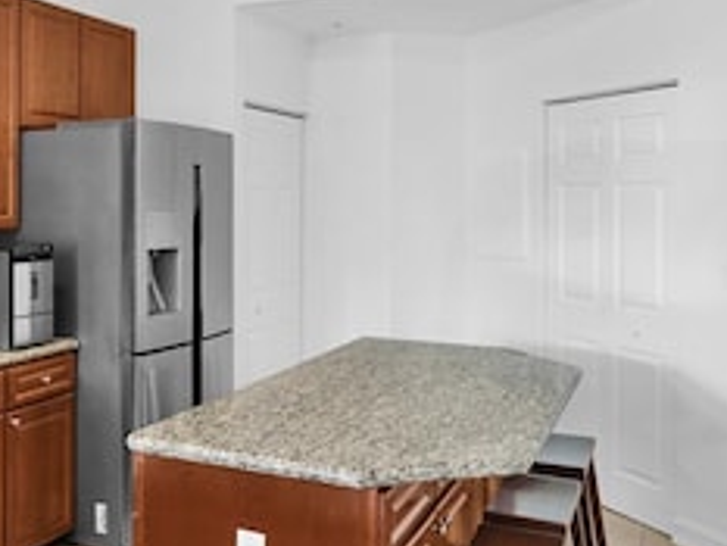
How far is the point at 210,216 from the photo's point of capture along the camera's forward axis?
14.1ft

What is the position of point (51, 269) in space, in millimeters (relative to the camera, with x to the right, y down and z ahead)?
(-1305, -10, 3728)

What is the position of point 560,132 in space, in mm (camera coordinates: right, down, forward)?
(971, -747, 5083)

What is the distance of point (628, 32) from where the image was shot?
4.60 metres

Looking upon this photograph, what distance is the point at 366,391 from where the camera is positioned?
2.90 metres

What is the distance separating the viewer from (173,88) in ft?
15.5

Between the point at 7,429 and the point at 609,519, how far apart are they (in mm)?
2884

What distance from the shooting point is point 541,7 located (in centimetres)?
487

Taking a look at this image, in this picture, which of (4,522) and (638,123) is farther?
(638,123)

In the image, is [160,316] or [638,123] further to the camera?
[638,123]

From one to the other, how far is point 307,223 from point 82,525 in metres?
2.30

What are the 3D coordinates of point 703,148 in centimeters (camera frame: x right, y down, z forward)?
(140, -56, 432)

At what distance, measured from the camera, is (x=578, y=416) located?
508 cm

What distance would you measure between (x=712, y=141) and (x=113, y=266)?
101 inches

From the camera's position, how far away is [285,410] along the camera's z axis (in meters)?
2.59

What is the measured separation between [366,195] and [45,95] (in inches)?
79.9

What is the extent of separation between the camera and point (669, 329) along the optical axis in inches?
179

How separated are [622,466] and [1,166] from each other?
322 cm

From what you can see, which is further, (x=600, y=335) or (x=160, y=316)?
(x=600, y=335)

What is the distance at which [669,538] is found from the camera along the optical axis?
459 cm

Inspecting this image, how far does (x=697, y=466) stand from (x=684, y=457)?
73mm
